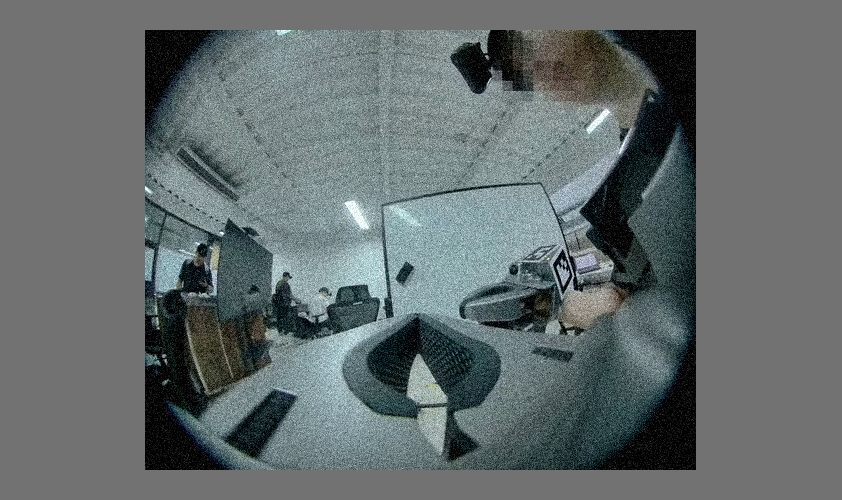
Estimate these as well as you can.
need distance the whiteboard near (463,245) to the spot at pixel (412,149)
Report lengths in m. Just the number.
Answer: 1.72
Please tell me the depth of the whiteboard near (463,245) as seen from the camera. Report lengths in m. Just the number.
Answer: 0.69
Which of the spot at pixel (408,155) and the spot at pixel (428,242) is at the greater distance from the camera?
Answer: spot at pixel (408,155)
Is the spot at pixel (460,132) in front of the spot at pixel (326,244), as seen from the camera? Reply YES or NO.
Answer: YES
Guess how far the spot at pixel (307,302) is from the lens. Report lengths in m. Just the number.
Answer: 2.85
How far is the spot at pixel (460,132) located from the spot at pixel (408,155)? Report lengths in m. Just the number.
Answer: 0.82
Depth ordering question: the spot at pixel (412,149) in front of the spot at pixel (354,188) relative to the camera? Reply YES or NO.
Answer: YES
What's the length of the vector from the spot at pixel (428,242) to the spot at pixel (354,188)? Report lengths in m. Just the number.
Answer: 2.22
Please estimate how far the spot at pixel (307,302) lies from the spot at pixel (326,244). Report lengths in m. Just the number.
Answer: 1.79
